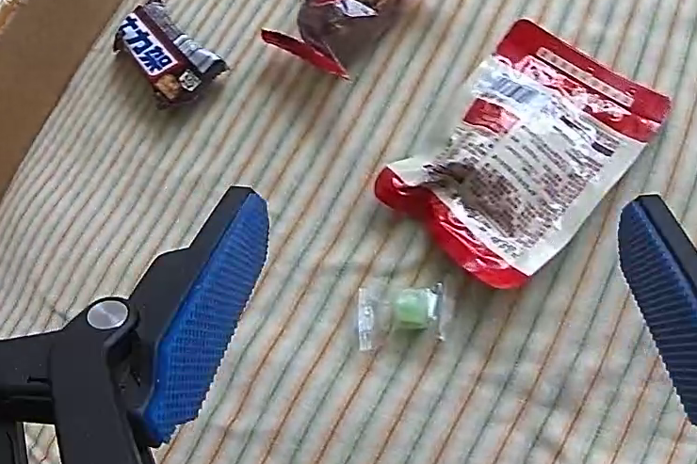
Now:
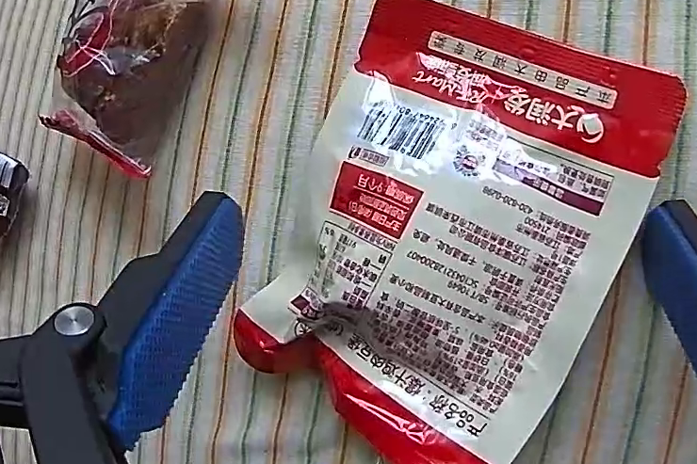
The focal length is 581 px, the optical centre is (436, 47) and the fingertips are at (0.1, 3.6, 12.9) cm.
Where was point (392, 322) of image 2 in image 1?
[486, 181]
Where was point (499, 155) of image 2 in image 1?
[563, 114]
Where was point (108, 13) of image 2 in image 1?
out of view
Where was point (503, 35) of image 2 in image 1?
[579, 58]
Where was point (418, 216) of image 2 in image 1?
[515, 129]
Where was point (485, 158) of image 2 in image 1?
[556, 113]
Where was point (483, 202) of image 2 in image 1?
[551, 133]
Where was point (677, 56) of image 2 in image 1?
[671, 90]
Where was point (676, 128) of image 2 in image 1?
[661, 124]
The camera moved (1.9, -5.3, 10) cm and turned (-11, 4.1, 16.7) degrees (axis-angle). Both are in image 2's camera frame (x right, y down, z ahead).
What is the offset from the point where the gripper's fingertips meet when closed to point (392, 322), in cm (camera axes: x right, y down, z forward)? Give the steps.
Same point in image 1: (486, 181)
Lens distortion: too large to triangulate
Depth by eye ~ 10.9 cm
Right of the camera ~ -0.9 cm
Down from the camera ~ 5.6 cm
From the fingertips = (right, down, depth) - fingertips = (-0.9, 5.6, 10.9) - (0.1, 3.6, 12.9) = (-1.0, 2.0, -2.0) cm
Between the fingers? maybe
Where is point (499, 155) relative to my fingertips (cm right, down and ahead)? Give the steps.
Same point in image 1: (563, 114)
Lens distortion: small
Without the rotation = (563, 114) rotated by (11, -4.1, -16.7) degrees = (518, -29)
Shift in y = -29 - 155 = -184 px
Pixels from centre = -29 - 47 = -76 px
Depth = (focal length * move down - pixels from centre * move ahead) / shift = (581 * (-5.3) - (-76) * 10) / (-184) = (-3079.3 - (-760)) / (-184) = -2319.3 / (-184) = 12.6 cm
Right of the camera = (x - centre x) * depth / focal length = (499 - 436) * 12.6 / 581 = 1.4 cm
Down from the camera = (y - centre y) * depth / focal length = (155 - 47) * 12.6 / 581 = 2.3 cm
From the fingertips = (right, down, depth) - fingertips = (1.4, 2.3, 12.6) - (0.1, 3.6, 12.9) = (1.3, -1.3, -0.3) cm
Between the fingers? maybe
